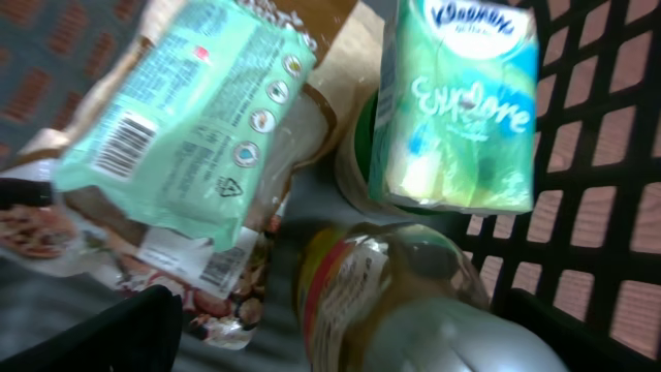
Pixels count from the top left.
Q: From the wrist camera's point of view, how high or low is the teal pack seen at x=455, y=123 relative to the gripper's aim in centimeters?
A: up: 4.2 centimetres
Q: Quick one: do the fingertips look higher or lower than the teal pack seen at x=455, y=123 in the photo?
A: lower
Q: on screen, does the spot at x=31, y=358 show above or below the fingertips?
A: below
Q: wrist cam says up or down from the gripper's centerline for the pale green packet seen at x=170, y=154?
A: up
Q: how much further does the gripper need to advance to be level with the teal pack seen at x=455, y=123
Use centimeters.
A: 3.7 centimetres
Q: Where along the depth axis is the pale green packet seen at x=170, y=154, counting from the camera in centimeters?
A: 14.8 centimetres
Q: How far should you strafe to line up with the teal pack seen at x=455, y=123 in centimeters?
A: right: 4.2 centimetres
